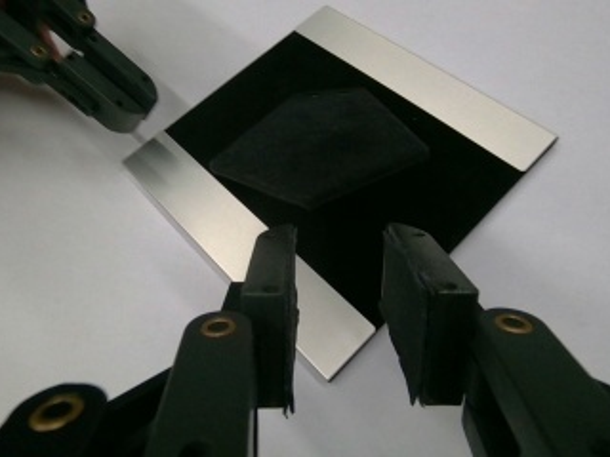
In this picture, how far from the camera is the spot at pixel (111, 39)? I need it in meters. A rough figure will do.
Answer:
Close to 0.27 m.
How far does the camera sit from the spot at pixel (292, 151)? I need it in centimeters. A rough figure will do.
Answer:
Depth: 21 cm.
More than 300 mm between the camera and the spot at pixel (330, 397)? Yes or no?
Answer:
no
